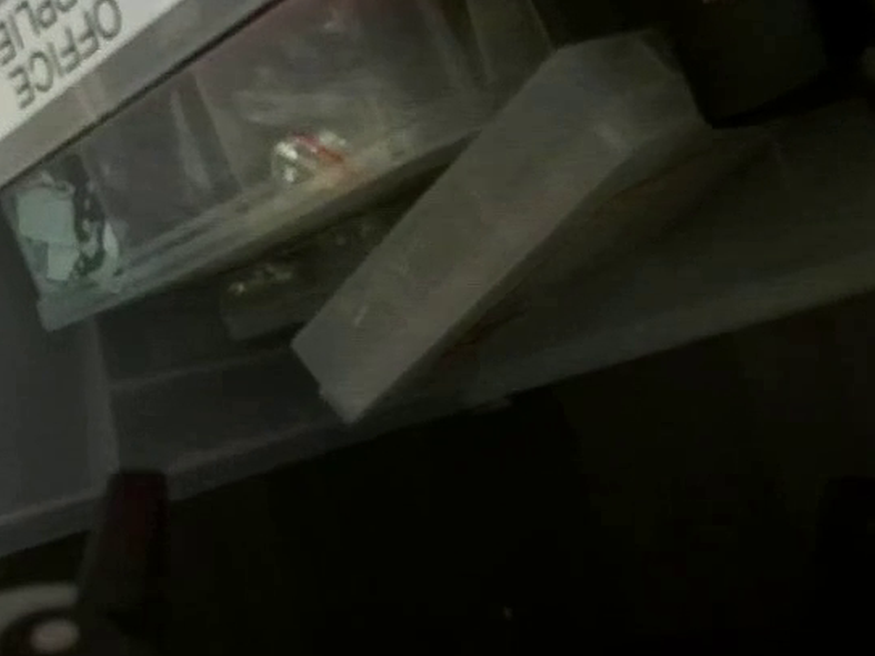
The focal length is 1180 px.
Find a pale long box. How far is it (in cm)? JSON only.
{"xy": [498, 231], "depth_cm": 23.0}
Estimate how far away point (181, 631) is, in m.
0.343
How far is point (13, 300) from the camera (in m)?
0.306
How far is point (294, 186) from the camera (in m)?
0.235
